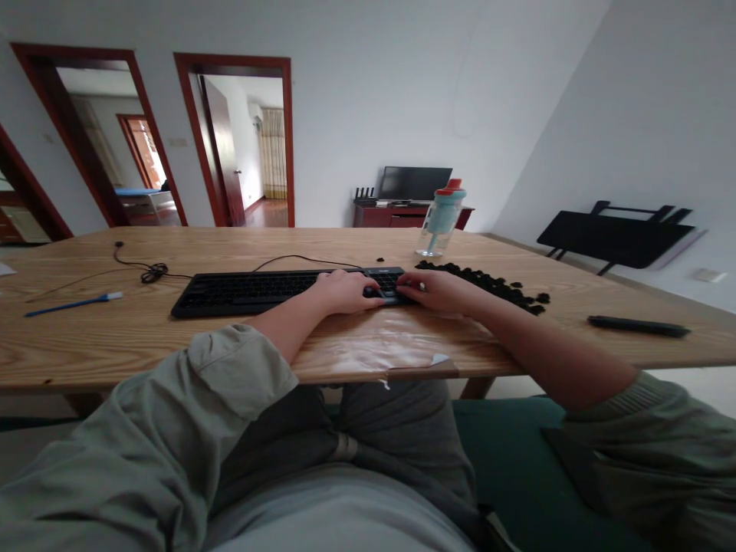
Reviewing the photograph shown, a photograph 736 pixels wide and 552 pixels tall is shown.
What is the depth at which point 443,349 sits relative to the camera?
0.341m

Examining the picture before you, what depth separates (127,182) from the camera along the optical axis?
163.39 inches

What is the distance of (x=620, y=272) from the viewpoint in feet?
7.643

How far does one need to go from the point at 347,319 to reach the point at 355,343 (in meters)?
0.057

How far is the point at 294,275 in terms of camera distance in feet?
1.463

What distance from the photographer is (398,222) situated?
253.0 cm

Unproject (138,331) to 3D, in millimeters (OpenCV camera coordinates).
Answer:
(-315, 103, 269)

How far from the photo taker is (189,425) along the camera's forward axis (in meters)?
0.157

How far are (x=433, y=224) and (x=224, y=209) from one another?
2.697 meters

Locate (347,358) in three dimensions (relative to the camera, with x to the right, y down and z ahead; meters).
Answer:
(-0.028, 0.134, 0.293)

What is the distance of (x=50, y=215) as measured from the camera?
150.6cm

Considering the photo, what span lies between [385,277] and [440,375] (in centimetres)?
24.2

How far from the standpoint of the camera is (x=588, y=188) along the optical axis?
2299mm

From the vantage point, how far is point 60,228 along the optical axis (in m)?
1.578

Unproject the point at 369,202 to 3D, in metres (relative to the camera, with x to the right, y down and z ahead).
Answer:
(-0.002, -1.010, 2.493)

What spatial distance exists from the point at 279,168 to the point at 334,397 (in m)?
6.756

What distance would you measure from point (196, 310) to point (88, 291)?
0.757 ft
